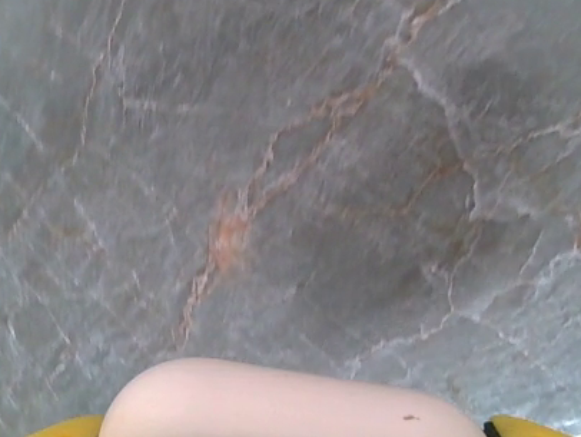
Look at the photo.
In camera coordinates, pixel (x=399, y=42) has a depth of 125 mm.
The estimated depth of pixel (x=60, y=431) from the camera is 83 mm.
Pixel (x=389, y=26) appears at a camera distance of 126 mm.
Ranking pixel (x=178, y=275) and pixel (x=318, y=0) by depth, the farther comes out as pixel (x=178, y=275).
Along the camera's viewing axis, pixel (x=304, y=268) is 142 mm out.
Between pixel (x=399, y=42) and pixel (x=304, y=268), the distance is 58 mm.
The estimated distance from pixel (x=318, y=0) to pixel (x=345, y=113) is 26 mm.
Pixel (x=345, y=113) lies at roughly 132 mm from the camera.
